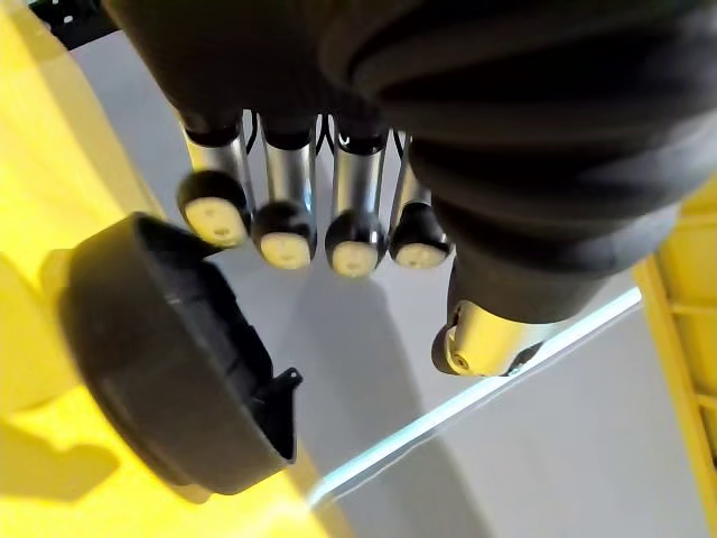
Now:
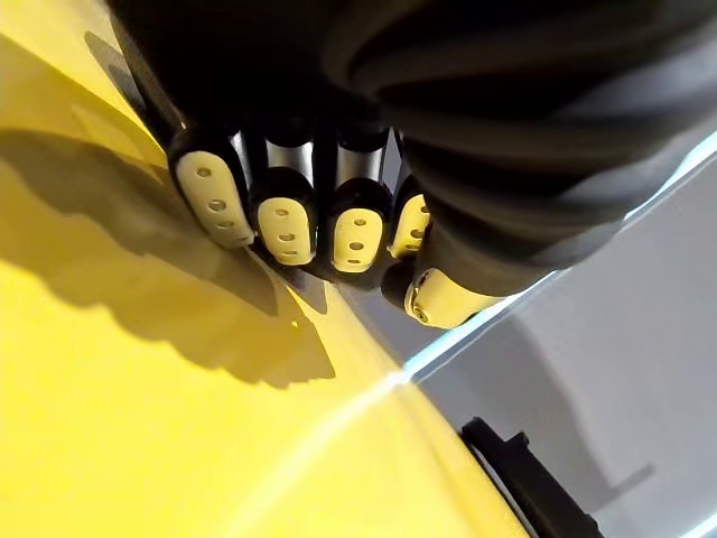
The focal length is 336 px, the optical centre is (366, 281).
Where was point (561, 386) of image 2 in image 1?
[486, 520]
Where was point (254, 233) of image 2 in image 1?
on the gripper
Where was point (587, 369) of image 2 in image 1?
[512, 504]
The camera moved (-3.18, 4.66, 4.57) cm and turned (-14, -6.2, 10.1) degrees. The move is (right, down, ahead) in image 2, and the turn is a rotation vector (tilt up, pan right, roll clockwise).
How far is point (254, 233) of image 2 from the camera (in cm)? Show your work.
In image 1: it moves with the camera, so can't triangulate
Depth ≈ 11.3 cm
